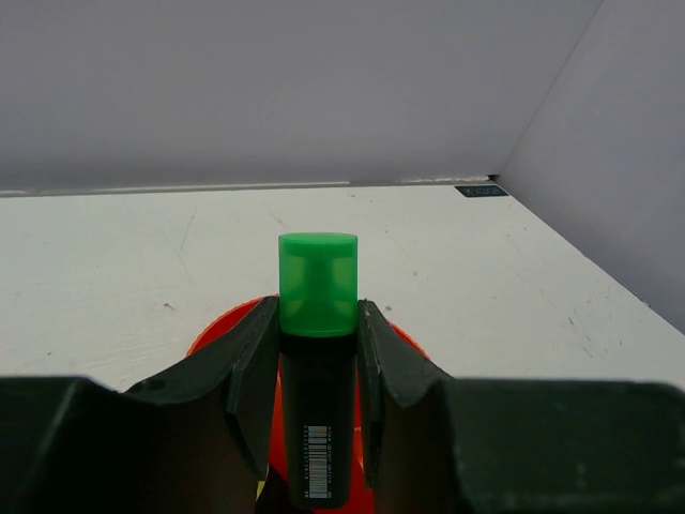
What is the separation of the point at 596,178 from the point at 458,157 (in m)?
0.215

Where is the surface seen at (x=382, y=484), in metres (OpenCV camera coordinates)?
(0.008, 0.039, 0.073)

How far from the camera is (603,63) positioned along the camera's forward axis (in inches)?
24.73

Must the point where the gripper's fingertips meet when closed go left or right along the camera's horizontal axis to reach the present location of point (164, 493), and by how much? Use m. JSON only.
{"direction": "left", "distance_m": 0.018}

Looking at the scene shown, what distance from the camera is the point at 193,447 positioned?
5.8 centimetres

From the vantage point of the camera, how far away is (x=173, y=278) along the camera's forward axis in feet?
1.229

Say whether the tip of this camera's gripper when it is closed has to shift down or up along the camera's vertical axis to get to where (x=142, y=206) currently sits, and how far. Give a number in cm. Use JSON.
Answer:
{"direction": "up", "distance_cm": 7.4}

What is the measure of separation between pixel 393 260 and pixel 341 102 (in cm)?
21.9

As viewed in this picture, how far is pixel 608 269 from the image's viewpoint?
655 millimetres

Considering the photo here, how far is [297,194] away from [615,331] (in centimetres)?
42.1

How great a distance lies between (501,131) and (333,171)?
32.1cm

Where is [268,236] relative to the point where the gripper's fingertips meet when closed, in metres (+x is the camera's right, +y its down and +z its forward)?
(-0.067, -0.044, 0.308)

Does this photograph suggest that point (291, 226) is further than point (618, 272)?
No

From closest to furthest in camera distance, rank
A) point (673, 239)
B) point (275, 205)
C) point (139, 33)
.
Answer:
point (139, 33)
point (275, 205)
point (673, 239)

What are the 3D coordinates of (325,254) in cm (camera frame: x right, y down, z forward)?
(-0.3, -0.2, 12.5)

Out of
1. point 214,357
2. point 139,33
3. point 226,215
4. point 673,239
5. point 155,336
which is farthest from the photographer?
point 673,239

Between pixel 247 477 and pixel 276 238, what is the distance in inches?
14.89

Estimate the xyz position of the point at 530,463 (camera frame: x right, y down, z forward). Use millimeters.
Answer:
(14, 15, 30)

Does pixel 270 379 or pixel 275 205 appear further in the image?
pixel 275 205

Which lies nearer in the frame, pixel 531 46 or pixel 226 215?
pixel 226 215

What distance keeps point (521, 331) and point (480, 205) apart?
266 millimetres

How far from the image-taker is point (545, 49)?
635 millimetres

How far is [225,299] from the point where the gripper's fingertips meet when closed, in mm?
242

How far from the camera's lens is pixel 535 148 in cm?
73.5

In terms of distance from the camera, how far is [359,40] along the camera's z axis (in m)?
0.490

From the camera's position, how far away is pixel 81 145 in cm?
43.4

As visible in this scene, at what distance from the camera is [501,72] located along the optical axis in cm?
62.8
